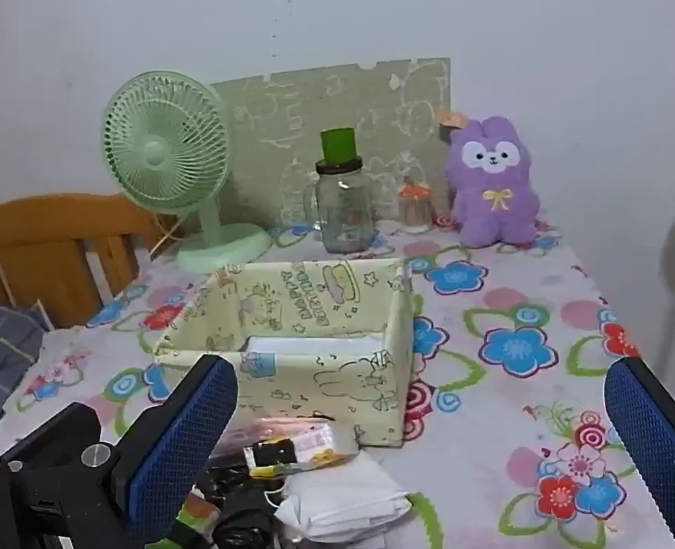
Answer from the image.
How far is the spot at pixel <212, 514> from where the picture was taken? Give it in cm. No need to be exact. 28 centimetres
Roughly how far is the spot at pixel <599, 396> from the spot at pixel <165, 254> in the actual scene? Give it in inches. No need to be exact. 29 inches
